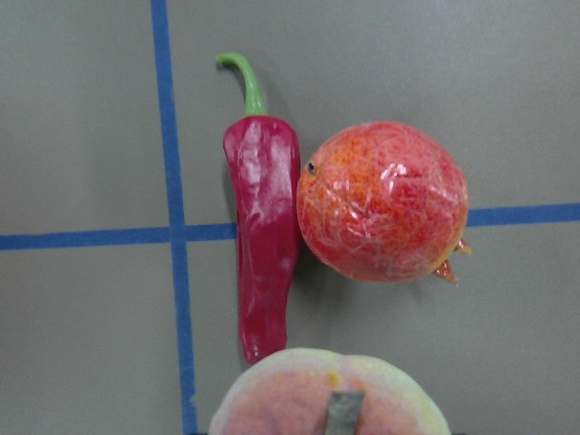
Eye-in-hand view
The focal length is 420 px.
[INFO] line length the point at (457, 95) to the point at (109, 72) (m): 0.211
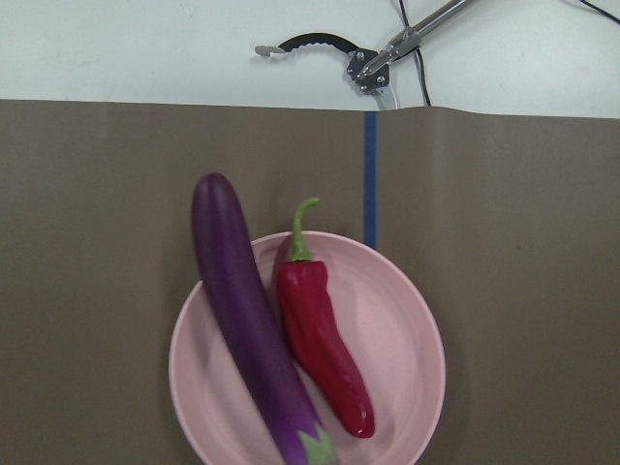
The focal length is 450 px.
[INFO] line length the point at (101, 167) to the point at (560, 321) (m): 0.402
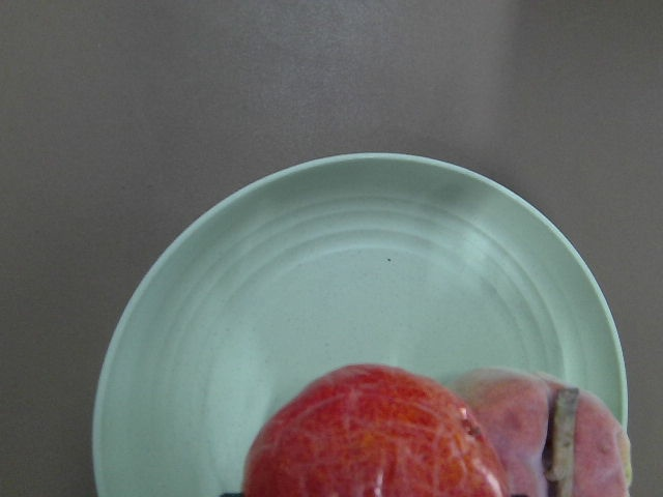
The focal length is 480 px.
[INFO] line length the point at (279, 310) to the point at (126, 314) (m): 0.064
